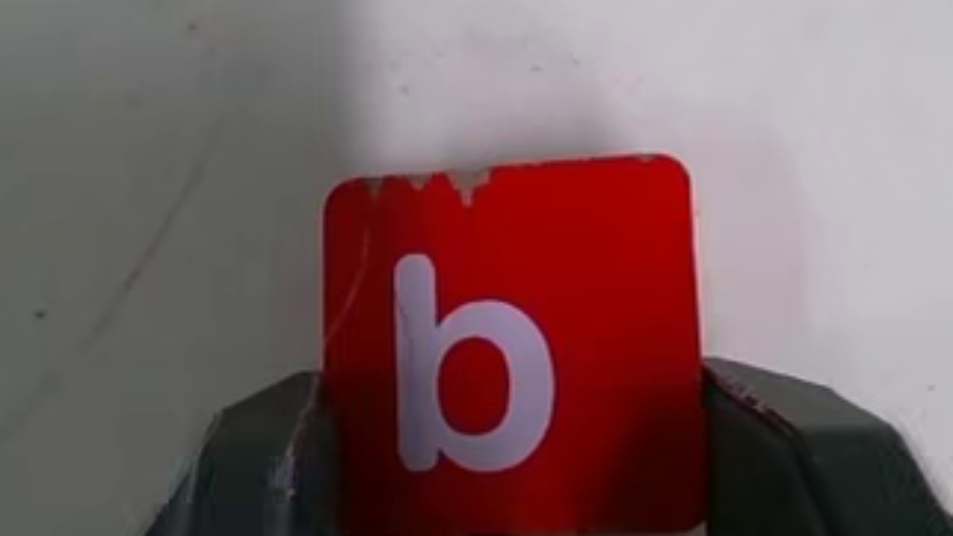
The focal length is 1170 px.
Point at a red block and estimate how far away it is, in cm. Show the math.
Location: (513, 309)
Opposite edges: (325, 361), (700, 341)
Size in the image = √((700 - 325)² + (361 - 341)²) = 376 px
Real size ≈ 3.2 cm
Depth = focal length × real size / size in the image = 1170 × 3.2 / 376 = 10.0 cm
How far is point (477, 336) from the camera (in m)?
0.10
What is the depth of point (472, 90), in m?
0.12
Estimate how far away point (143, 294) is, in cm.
11.5
